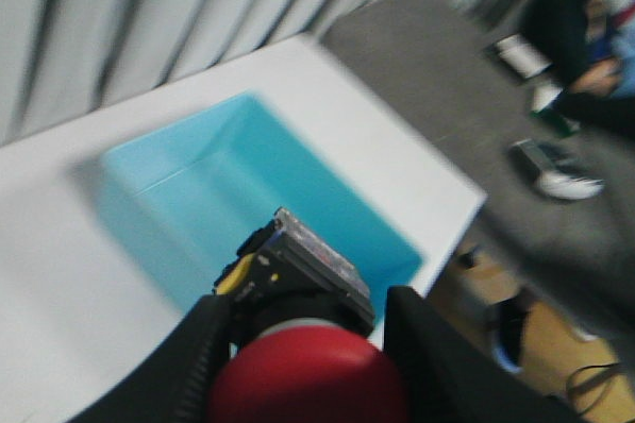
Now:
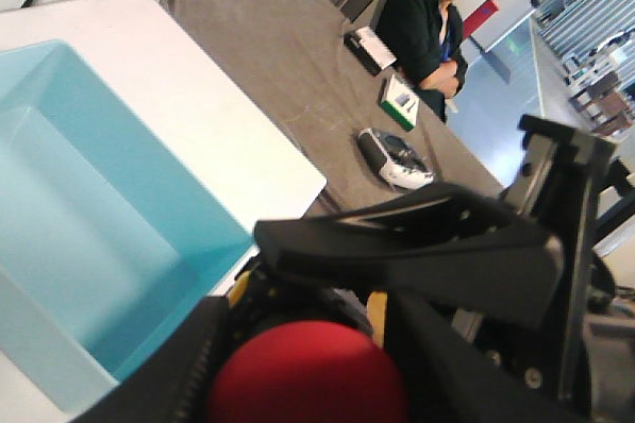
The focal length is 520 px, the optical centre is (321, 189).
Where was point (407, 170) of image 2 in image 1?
[566, 181]
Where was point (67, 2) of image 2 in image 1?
[244, 57]
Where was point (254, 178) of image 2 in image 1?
[412, 197]
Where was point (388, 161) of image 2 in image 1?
[542, 173]
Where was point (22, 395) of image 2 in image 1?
hidden
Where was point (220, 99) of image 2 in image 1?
[374, 126]
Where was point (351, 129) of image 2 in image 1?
[500, 143]
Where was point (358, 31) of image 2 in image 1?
[498, 44]
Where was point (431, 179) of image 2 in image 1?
[593, 188]
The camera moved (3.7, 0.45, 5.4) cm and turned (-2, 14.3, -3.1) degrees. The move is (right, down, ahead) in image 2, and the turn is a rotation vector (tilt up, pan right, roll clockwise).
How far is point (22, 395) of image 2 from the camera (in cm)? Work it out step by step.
In image 1: hidden, so can't triangulate
Depth by eye ≈ 45.1 cm
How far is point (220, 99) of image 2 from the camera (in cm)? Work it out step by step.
In image 1: (374, 126)
Lens distortion: small
With the camera's turn undone = (374, 126) rotated by (2, -14.3, 3.1) degrees = (247, 106)
Shift in x = 247 − 220 = 27 px
Pixels from centre = 247 − 321 = -74 px
Depth = (focal length × move right − pixels from centre × move ahead) ÷ shift = (520 × 3.7 − (-74) × 5.4) ÷ 27 = (1924 − (-399.6)) ÷ 27 = 2323.6 ÷ 27 = 86.1 cm
